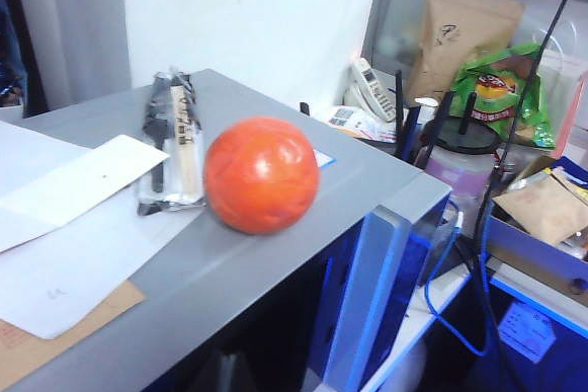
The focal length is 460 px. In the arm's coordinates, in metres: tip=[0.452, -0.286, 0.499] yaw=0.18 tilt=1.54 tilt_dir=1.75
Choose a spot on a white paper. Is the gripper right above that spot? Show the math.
White paper: at (31, 226)
Going straight down, the gripper lands: below the picture
Error right in the picture ≈ -0.141 m
Error up in the picture ≈ 0.170 m
Picture right, in the arm's axes = (cos(yaw), sin(yaw)) = (cos(0.18), sin(0.18)) = (0.984, 0.179)
Picture up, in the arm's axes = (-sin(yaw), cos(yaw)) = (-0.179, 0.984)
Move = error right × picture right + error up × picture up = -0.141 × (0.984, 0.179) + 0.170 × (-0.179, 0.984) = (-0.169, 0.142) m
Target = tip + move = (0.452, -0.286) + (-0.169, 0.142) = (0.283, -0.144) m
Distance to move = √((-0.169)² + 0.142²) = 0.221 m
Lined up (within 0.02 m)? 0.221 ≥ 0.02, so no
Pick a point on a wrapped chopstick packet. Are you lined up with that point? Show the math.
Wrapped chopstick packet: at (170, 141)
Going straight down, the gripper lands: below the picture
Error right in the picture ≈ -0.075 m
Error up in the picture ≈ 0.278 m
Picture right, in the arm's axes = (cos(yaw), sin(yaw)) = (cos(0.18), sin(0.18)) = (0.984, 0.179)
Picture up, in the arm's axes = (-sin(yaw), cos(yaw)) = (-0.179, 0.984)
Move = error right × picture right + error up × picture up = -0.075 × (0.984, 0.179) + 0.278 × (-0.179, 0.984) = (-0.124, 0.260) m
Target = tip + move = (0.452, -0.286) + (-0.124, 0.260) = (0.328, -0.026) m
Distance to move = √((-0.124)² + 0.260²) = 0.288 m
Lined up (within 0.02 m)? 0.288 ≥ 0.02, so no
